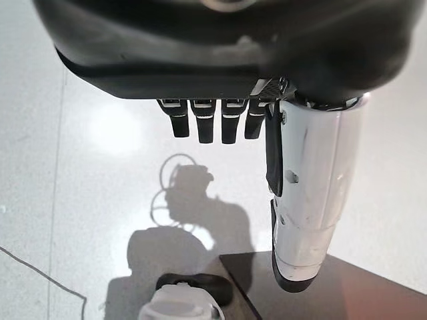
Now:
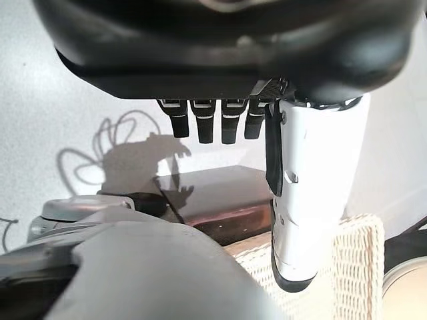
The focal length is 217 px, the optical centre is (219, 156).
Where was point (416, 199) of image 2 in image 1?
out of view
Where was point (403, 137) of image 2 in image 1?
out of view
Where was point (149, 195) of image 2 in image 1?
[214, 277]
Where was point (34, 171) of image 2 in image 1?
[111, 241]
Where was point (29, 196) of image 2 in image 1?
[101, 267]
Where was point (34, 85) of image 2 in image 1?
[126, 160]
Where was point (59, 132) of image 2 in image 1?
[138, 203]
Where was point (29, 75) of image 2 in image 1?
[123, 150]
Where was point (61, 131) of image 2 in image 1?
[140, 202]
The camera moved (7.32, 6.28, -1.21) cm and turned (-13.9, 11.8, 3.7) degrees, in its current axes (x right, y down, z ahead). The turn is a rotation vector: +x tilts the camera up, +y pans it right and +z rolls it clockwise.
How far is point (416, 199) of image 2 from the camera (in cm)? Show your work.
Match in image 1: out of view, so can't triangulate
Depth by eye ~ 96.4 cm
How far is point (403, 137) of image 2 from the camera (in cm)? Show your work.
Match in image 1: out of view, so can't triangulate
Depth by eye ~ 91.9 cm
